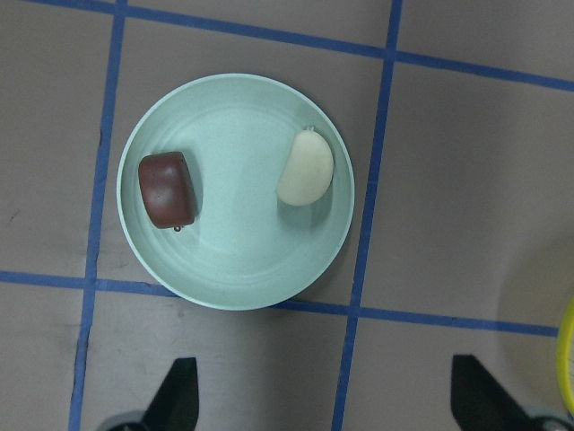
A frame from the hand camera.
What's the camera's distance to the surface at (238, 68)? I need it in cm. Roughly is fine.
37 cm

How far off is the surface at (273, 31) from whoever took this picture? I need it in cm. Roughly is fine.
37 cm

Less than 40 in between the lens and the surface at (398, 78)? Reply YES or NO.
YES

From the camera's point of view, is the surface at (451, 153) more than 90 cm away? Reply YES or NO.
NO

